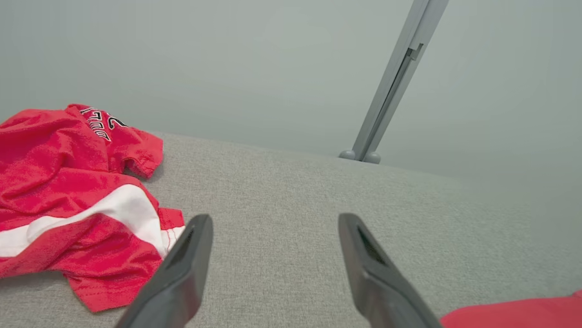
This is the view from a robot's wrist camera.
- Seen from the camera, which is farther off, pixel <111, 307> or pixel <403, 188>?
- pixel <403, 188>
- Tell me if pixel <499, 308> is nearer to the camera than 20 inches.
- yes
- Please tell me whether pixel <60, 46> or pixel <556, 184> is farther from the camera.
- pixel <556, 184>
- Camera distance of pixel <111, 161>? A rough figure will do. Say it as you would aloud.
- twelve inches
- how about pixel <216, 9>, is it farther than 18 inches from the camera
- yes
